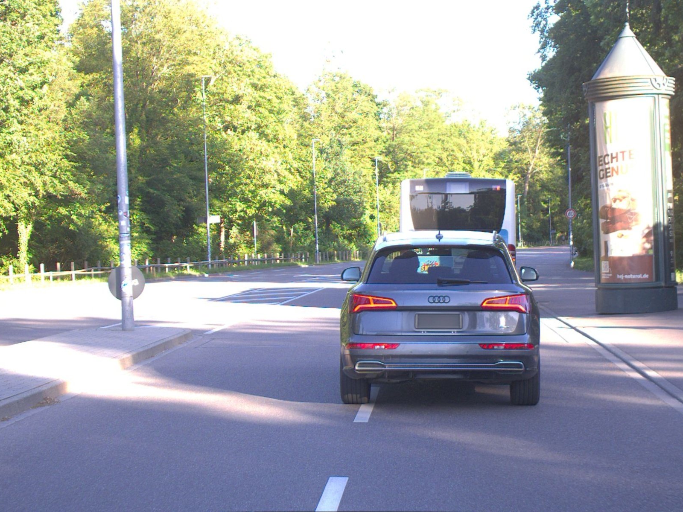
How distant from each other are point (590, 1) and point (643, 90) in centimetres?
3318

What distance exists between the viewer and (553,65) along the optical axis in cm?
7088

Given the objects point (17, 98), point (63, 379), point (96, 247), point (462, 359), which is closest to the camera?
point (462, 359)

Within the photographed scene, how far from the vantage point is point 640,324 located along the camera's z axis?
2586 centimetres

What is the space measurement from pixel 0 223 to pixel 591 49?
2589cm

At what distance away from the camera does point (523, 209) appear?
31.0 m

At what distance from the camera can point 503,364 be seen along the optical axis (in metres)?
12.5

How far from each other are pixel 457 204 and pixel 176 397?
16616mm

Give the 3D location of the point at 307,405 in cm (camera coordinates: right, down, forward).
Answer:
(-34, 146, 1440)

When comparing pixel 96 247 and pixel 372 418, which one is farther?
pixel 96 247

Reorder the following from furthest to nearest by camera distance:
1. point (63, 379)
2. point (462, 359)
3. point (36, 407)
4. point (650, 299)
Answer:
1. point (650, 299)
2. point (63, 379)
3. point (36, 407)
4. point (462, 359)

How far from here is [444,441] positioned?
11808 mm

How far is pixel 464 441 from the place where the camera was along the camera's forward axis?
11.9 m

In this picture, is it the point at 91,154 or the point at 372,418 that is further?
the point at 91,154

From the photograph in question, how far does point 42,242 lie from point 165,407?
5913 centimetres

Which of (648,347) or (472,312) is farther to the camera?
(648,347)

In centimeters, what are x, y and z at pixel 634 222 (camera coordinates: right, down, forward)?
(546, -63, 2728)

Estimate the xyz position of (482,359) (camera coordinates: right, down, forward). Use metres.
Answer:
(1.20, 0.88, 12.51)

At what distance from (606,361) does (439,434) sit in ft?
23.7

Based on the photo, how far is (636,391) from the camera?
1550 centimetres

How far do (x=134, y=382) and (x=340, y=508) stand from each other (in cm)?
839

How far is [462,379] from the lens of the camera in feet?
41.0

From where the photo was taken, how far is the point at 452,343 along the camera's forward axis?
41.0ft
